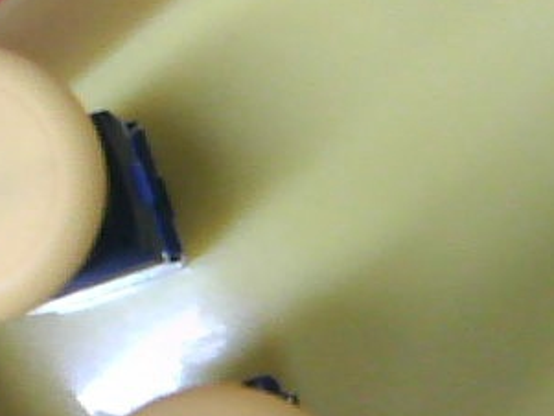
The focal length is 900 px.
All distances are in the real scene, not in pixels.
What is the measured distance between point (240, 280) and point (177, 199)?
22 millimetres

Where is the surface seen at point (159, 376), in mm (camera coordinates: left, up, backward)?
(25, -36, -192)

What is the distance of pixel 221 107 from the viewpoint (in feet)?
0.651

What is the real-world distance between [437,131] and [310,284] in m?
0.042

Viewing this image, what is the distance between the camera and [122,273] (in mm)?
167

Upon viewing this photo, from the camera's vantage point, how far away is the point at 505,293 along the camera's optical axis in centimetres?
19.2

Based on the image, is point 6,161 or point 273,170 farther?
point 273,170

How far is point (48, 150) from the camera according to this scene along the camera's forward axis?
0.391 ft

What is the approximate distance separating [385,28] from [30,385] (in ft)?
0.356

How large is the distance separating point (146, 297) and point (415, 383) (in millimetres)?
60

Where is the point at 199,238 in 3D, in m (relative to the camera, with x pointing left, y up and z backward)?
(0.017, -0.007, -0.195)

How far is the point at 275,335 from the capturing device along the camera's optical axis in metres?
0.192

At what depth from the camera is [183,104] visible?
0.199 m

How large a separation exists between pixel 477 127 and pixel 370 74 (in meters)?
0.025

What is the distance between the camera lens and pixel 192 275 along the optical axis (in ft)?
0.637

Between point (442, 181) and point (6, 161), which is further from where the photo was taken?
point (442, 181)

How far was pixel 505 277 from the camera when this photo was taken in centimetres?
19.3

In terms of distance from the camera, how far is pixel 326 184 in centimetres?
19.6

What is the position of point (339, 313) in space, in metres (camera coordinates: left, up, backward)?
(-0.013, -0.022, -0.193)

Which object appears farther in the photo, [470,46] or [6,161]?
[470,46]
